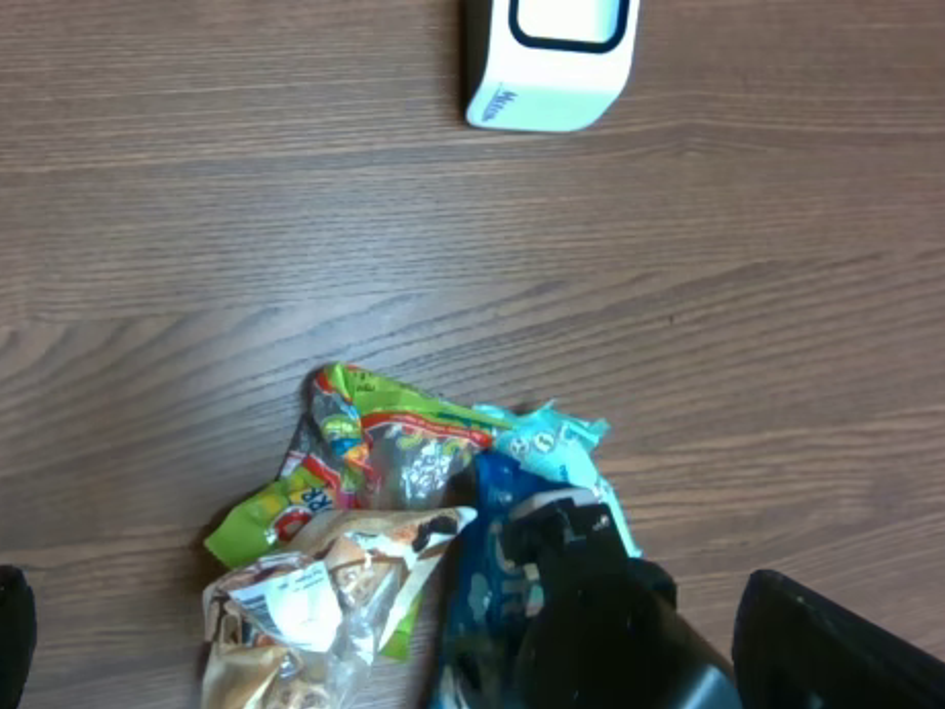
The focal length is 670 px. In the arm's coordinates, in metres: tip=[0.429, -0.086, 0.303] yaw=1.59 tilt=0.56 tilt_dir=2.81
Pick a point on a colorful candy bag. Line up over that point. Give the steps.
Colorful candy bag: at (302, 611)
Spot straight below the gripper: (261, 459)
Gap right in the picture ≈ 0.016 m
Gap up in the picture ≈ -0.066 m
Picture right, in the arm's axes = (cos(yaw), sin(yaw)) = (cos(1.59), sin(1.59)) = (-0.019, 1.000)
Picture up, in the arm's axes = (-sin(yaw), cos(yaw)) = (-1.000, -0.019)
Move = gap right × picture right + gap up × picture up = 0.016 × (-0.019, 1.000) + (-0.066) × (-1.000, -0.019) = (0.066, 0.017) m
New position = tip + move = (0.429, -0.086) + (0.066, 0.017) = (0.495, -0.069) m
Length of the move = √(0.066² + 0.017²) = 0.068 m
Already lined up (within 0.02 m)? 0.068 ≥ 0.02, so no
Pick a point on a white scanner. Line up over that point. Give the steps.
White scanner: at (548, 48)
Spot straight below the gripper: (261, 459)
Gap right in the picture ≈ 0.152 m
Gap up in the picture ≈ 0.237 m
Picture right, in the arm's axes = (cos(yaw), sin(yaw)) = (cos(1.59), sin(1.59)) = (-0.019, 1.000)
Picture up, in the arm's axes = (-sin(yaw), cos(yaw)) = (-1.000, -0.019)
Move = gap right × picture right + gap up × picture up = 0.152 × (-0.019, 1.000) + 0.237 × (-1.000, -0.019) = (-0.240, 0.147) m
New position = tip + move = (0.429, -0.086) + (-0.240, 0.147) = (0.189, 0.061) m
Length of the move = √((-0.240)² + 0.147²) = 0.281 m
Already lined up (within 0.02 m)? 0.281 ≥ 0.02, so no
